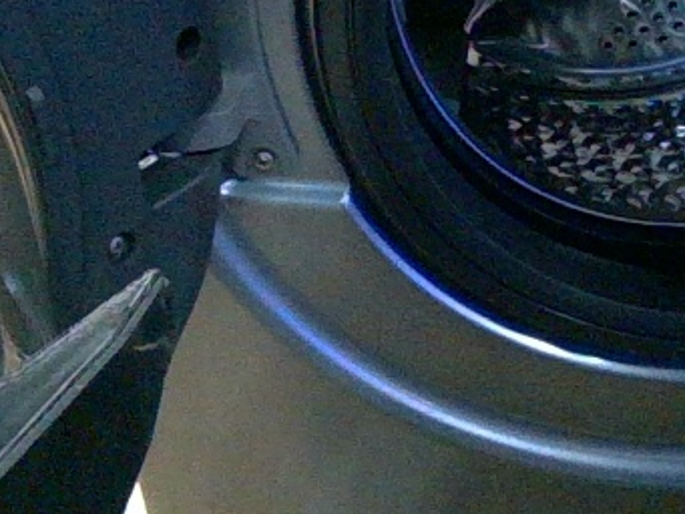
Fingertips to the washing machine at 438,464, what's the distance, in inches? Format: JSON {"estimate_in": 14.8}
